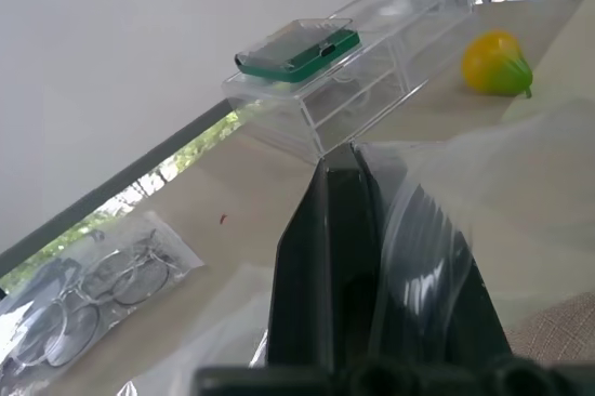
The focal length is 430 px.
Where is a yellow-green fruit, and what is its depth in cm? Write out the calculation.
Position in the image: (497, 62)
Opposite edges: (462, 61), (528, 64)
Size in the image = √((528 − 462)² + (64 − 61)²) = 66 px
True size ≈ 6.7 cm
Depth = focal length × true size ÷ size in the image = 430 × 6.7 ÷ 66 = 43.7 cm
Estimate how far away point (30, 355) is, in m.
0.35
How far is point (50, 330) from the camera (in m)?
0.36
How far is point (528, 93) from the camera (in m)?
0.42
